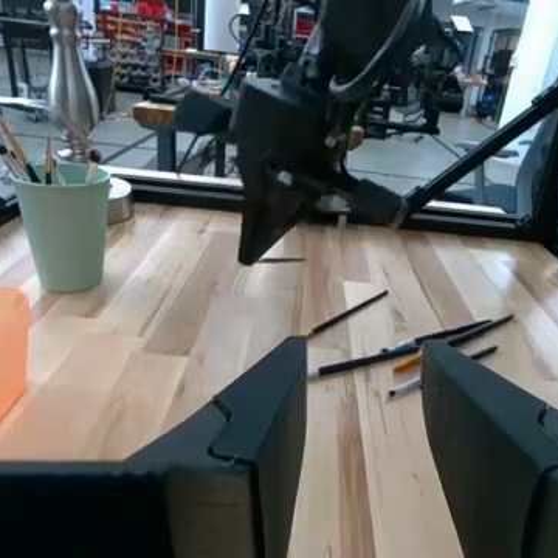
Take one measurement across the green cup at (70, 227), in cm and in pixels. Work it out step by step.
Physical span ~ 6.7 cm
Opposite edges: (29, 238), (105, 218)
Span in pixels = sqrt((105 - 29)**2 + (238 - 218)**2) = 79 px
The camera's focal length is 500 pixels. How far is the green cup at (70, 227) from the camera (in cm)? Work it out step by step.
Distance from the camera = focal length * physical span / span in pixels = 500 * 6.7 / 79 = 42.4 cm
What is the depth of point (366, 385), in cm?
39.8
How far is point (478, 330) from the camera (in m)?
0.49
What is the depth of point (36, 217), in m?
0.44
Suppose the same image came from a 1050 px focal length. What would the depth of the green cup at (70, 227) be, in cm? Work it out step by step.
Distance from the camera = focal length * physical span / span in pixels = 1050 * 6.7 / 79 = 89.1 cm
